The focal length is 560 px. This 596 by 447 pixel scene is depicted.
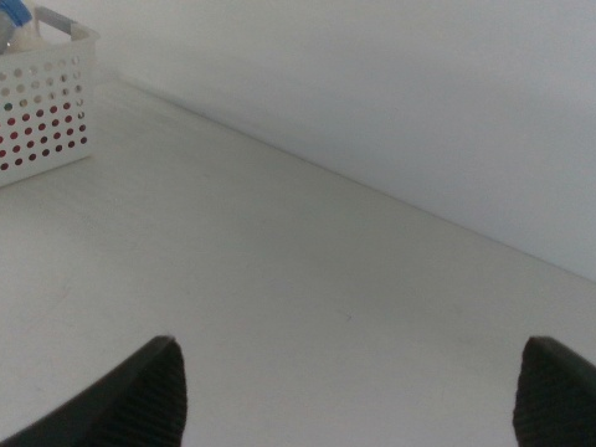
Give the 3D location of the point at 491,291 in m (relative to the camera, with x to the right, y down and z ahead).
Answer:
(0.195, 0.068, 0.560)

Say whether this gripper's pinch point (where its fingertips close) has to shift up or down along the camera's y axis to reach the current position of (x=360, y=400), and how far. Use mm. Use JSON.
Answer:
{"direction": "down", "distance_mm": 104}

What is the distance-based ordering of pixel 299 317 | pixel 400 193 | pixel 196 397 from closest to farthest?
1. pixel 196 397
2. pixel 299 317
3. pixel 400 193

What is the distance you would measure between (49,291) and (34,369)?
0.09 metres

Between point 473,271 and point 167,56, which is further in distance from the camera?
point 167,56

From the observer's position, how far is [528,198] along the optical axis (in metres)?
0.58

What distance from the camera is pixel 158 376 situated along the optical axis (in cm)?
10.3

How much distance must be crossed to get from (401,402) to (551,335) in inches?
6.94

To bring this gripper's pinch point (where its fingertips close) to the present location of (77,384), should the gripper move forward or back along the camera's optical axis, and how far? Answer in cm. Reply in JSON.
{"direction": "forward", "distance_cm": 30.1}

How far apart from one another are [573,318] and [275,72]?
438mm

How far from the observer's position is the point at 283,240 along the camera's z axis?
594 millimetres

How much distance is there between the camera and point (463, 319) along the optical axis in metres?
0.52

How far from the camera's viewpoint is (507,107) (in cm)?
55.4

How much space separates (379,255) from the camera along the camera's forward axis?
23.29 inches

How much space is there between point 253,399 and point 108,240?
9.31 inches

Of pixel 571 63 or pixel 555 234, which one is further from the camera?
pixel 555 234

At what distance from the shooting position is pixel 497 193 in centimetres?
60.2

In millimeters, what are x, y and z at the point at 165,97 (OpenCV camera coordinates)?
(-195, -186, 839)

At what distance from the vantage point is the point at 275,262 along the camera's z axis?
56.1 cm

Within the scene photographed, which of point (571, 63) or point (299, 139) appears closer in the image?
point (571, 63)

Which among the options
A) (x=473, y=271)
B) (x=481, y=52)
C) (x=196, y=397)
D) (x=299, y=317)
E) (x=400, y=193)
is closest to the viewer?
(x=196, y=397)

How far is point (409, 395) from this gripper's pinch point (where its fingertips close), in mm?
348

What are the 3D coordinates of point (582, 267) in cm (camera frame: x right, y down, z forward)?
(30.1, 4.7, 58.6)

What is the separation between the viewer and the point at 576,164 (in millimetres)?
541

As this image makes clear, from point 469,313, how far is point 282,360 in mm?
191

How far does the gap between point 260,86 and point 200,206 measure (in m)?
0.19

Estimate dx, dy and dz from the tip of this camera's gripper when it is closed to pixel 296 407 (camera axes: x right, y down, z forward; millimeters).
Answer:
(-13, 106, 303)
